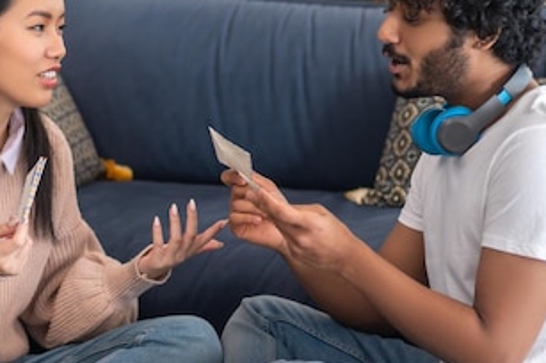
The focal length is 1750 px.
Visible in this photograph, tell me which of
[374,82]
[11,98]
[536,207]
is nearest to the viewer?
[536,207]

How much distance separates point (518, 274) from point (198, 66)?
162 centimetres

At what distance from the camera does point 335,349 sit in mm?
2626

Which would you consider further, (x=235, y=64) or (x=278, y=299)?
(x=235, y=64)

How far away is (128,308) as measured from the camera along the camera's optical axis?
2.80 meters

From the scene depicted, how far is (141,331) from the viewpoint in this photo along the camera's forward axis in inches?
107

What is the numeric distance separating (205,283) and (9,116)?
0.52m

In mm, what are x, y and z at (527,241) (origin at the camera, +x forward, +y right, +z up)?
(2223, 320, -75)

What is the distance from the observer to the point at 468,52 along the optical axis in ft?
7.77

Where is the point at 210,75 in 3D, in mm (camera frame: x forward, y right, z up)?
(3716, -132, 225)

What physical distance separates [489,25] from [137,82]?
1.52m

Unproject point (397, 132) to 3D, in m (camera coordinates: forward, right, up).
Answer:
(3.42, 0.24, 0.09)

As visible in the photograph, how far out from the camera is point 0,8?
2.64 metres

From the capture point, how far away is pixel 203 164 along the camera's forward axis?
3.70 m

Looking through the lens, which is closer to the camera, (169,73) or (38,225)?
(38,225)

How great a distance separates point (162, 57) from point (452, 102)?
141 centimetres

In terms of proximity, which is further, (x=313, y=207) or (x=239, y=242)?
(x=239, y=242)

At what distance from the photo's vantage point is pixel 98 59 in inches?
148

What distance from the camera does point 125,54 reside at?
12.3 feet

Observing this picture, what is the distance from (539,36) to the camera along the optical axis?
238 cm

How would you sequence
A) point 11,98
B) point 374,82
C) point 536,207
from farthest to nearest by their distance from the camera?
point 374,82 > point 11,98 > point 536,207

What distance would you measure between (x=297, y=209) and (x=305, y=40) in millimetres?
1447

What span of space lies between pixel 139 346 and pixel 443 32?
72cm
